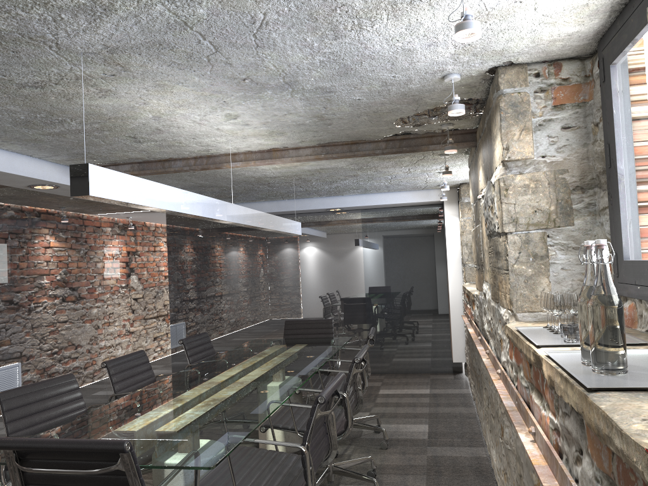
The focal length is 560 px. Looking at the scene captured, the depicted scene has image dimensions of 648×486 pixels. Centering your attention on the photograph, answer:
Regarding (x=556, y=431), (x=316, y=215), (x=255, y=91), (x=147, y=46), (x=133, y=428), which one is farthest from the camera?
(x=316, y=215)

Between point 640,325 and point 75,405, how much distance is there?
104 inches

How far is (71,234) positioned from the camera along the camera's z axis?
5.47m

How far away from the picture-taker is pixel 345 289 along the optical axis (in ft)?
22.7

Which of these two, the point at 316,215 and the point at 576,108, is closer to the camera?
the point at 576,108

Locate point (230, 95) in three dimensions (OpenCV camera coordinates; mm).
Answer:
(-434, -682, 2590)

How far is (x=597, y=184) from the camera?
7.47 ft

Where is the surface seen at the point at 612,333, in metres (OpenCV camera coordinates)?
(0.63, 0.20, 1.23)

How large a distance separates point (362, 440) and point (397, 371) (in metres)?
2.54

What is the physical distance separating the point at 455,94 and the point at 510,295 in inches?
35.8

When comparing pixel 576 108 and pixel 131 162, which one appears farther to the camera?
pixel 131 162

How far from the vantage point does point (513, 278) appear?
92.3 inches

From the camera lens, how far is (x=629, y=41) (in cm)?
182

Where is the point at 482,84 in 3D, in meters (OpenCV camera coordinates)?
(0.74, -0.74, 2.61)

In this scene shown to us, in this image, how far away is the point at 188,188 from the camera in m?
5.39

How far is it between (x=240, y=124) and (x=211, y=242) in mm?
4344

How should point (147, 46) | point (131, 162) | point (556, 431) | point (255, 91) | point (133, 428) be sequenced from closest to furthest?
point (556, 431), point (147, 46), point (133, 428), point (255, 91), point (131, 162)

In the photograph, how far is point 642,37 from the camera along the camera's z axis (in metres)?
1.79

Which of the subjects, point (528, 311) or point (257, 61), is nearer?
point (257, 61)

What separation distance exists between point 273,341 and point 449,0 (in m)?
3.61

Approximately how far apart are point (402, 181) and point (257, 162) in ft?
7.22

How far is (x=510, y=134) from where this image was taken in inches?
91.7

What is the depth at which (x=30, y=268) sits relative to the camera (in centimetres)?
488
